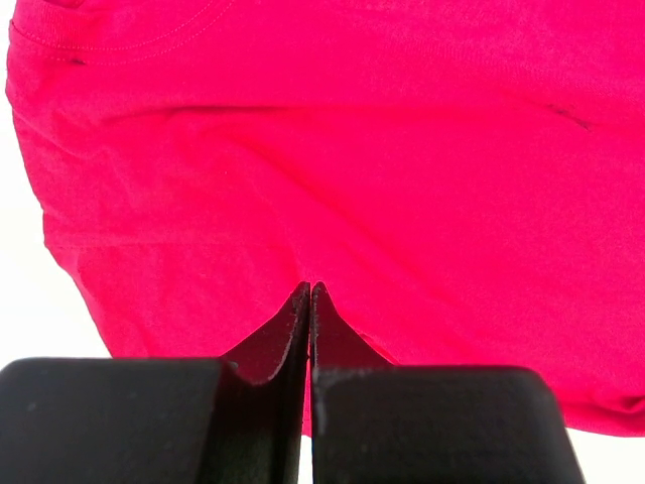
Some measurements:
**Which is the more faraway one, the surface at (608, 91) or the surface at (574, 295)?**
The surface at (574, 295)

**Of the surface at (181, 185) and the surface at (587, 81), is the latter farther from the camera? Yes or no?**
No

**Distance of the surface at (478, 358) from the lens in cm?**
Around 23 centimeters

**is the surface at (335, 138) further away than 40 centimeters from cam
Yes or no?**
No

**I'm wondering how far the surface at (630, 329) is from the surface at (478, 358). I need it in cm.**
Around 9 centimeters

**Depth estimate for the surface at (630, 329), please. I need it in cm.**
Around 22 centimeters

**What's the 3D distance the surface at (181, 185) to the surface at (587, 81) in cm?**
Around 20 centimeters

